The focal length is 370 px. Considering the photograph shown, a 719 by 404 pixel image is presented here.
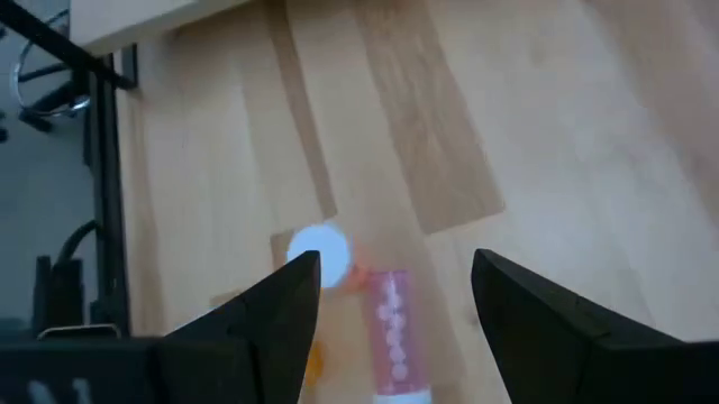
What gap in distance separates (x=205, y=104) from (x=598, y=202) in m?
0.249

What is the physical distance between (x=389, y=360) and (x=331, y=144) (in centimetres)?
12.7

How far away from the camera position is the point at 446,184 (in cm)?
20.4

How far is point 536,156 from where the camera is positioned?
19.8 centimetres

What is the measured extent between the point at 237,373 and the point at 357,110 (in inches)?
7.53

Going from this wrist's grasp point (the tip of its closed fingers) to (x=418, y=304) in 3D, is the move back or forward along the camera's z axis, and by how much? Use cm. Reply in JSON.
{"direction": "forward", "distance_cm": 8.1}

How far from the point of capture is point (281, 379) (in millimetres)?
73

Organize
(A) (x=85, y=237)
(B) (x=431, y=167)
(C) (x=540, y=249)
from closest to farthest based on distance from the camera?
(C) (x=540, y=249)
(B) (x=431, y=167)
(A) (x=85, y=237)

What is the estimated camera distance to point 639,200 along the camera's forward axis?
18.2 centimetres

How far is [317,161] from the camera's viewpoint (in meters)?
0.223

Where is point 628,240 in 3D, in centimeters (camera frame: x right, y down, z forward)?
(13.1, 1.8, 17.9)

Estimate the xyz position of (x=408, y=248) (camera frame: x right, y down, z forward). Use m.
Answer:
(0.024, 0.024, 0.199)

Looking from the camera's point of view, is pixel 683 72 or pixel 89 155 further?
pixel 89 155

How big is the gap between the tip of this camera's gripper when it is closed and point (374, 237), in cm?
9.5

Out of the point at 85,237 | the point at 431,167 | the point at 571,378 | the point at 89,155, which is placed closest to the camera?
the point at 571,378

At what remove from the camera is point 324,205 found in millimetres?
215

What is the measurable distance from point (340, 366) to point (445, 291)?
67 millimetres

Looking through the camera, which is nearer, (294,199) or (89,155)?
(294,199)

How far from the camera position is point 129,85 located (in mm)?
265

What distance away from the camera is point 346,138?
0.730 ft

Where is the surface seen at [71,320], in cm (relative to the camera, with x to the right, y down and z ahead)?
(-15.5, 6.1, 19.0)

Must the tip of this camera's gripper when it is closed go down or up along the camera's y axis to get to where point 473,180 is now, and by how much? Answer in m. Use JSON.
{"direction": "up", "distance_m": 0.032}

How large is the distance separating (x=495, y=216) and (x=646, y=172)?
0.079m

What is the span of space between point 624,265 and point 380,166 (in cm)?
13.4

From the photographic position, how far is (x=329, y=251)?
144 mm

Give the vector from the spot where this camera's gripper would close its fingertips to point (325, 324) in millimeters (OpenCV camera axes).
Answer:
(-32, 47, 88)

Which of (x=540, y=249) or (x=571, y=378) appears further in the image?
(x=540, y=249)
